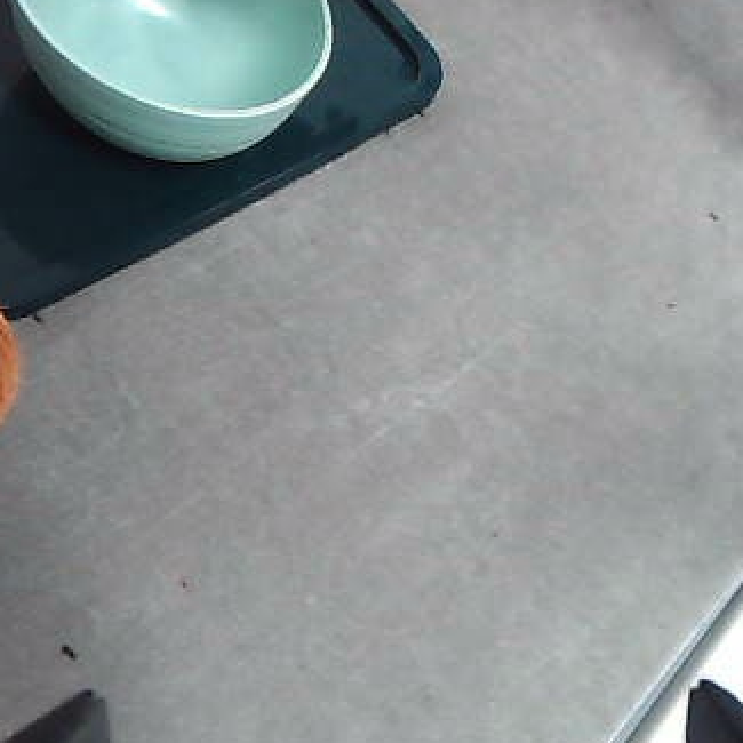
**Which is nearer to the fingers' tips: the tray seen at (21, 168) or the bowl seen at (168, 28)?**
the tray

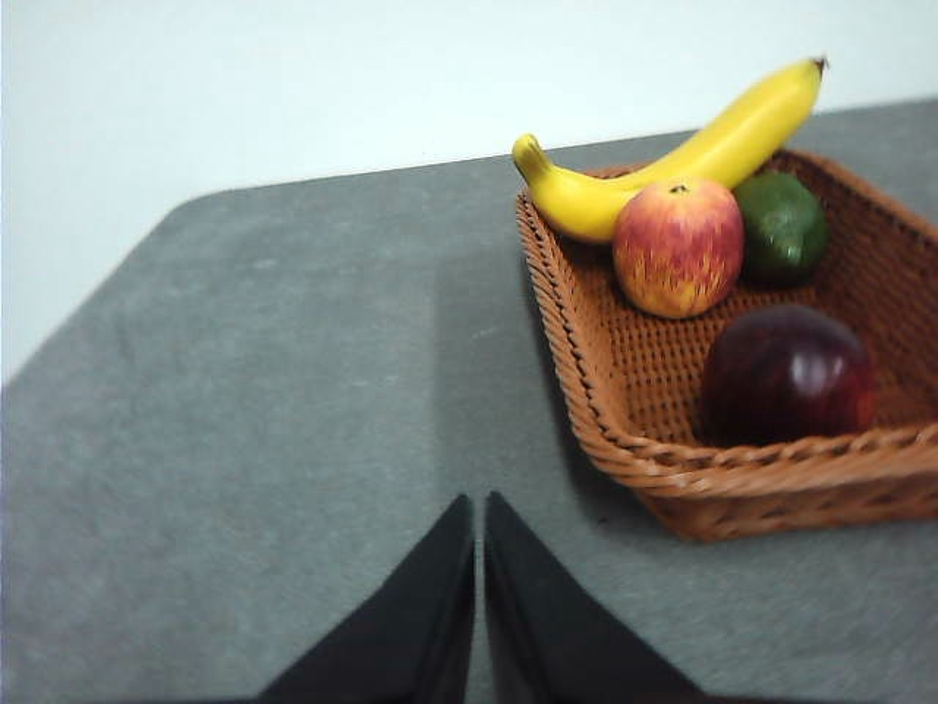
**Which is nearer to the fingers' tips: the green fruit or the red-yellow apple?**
the red-yellow apple

